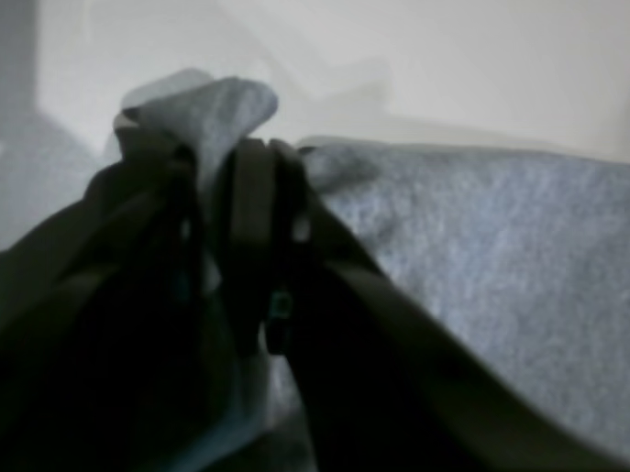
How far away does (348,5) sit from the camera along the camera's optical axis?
141 millimetres

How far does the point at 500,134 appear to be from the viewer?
0.169 meters

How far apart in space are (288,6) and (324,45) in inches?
0.56

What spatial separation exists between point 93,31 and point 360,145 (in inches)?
3.05

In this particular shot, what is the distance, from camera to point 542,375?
0.615 ft

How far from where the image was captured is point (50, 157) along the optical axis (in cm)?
10.8

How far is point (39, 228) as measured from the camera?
0.357ft

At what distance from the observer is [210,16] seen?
122mm

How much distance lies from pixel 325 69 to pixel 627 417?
17.2 centimetres

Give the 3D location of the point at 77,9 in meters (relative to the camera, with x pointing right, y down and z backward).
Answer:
(-0.056, -0.053, -0.107)

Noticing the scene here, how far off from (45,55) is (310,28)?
70mm

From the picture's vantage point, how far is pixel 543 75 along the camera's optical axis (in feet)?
0.577

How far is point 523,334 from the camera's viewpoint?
181mm

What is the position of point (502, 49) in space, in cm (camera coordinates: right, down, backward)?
(5.8, -5.9, -16.7)

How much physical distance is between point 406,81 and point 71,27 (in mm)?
94

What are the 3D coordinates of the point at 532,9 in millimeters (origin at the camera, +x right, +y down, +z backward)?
(68, -73, -171)

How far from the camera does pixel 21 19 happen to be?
102 millimetres

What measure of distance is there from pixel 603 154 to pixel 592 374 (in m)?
0.077
